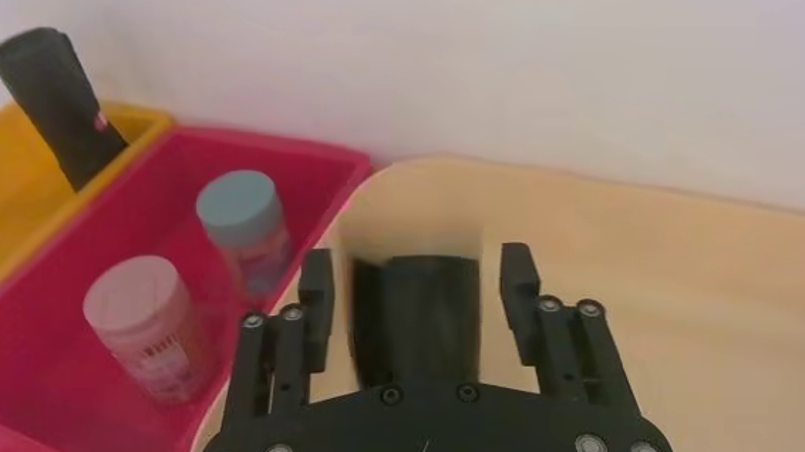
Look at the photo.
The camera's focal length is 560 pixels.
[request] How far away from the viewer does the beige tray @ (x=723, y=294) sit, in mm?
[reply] 327
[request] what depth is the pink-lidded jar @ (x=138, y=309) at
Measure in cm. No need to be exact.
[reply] 29
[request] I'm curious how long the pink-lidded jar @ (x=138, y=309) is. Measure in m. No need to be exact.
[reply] 0.09
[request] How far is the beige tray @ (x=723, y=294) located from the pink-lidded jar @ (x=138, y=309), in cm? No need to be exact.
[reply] 33
